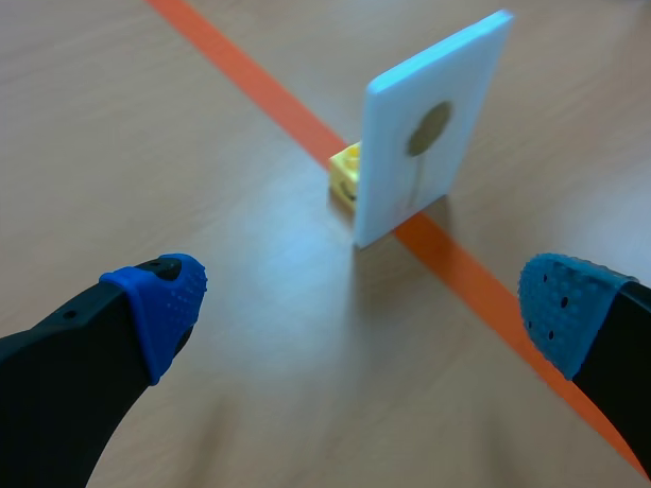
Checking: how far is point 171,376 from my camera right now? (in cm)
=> 15.1 centimetres.
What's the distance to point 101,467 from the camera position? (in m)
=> 0.136 metres.
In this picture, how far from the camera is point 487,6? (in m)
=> 0.271 metres.
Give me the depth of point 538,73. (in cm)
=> 24.2 centimetres.
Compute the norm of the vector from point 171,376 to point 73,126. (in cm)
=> 13.8 centimetres.
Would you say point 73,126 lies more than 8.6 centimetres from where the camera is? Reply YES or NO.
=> YES.
